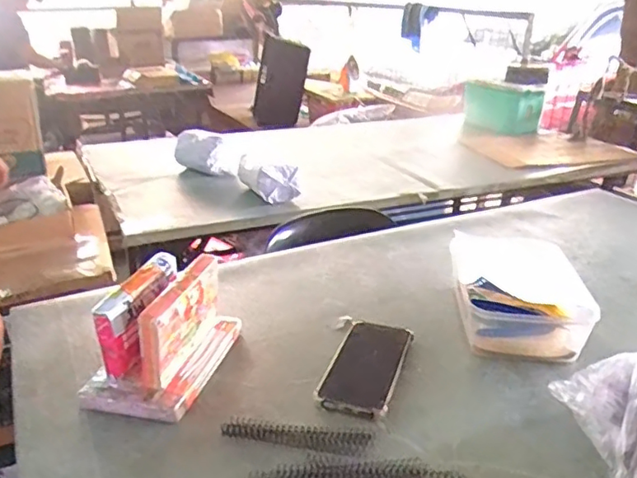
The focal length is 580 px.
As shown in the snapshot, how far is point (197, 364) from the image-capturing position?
2.282ft

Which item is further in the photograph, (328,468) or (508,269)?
(508,269)

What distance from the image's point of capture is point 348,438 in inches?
23.53

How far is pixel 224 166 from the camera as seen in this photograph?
2003mm

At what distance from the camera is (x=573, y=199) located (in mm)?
1335

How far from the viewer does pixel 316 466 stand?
560 mm

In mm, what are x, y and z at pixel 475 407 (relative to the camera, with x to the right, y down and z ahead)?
(175, 188, 648)

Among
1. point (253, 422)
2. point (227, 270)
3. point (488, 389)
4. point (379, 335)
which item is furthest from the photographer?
point (227, 270)

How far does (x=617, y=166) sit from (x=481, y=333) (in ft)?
5.90

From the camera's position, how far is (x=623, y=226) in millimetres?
1222

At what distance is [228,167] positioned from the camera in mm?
1999

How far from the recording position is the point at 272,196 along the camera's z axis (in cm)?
169.1

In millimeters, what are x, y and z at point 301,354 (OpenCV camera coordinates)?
(-22, 146, 733)

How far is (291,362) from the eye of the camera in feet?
2.35

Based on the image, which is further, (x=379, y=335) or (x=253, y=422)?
(x=379, y=335)

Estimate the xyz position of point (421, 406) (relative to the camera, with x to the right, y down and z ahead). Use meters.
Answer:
(0.115, 0.187, 0.647)

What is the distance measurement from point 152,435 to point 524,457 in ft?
1.26

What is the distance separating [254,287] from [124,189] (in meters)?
1.12

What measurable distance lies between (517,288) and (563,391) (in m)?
0.20

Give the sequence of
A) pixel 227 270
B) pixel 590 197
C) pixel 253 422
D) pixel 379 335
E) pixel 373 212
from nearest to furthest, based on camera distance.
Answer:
pixel 253 422 → pixel 379 335 → pixel 227 270 → pixel 590 197 → pixel 373 212

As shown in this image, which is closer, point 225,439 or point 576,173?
point 225,439

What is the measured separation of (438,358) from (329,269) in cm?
29.4

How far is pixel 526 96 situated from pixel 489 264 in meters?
2.05
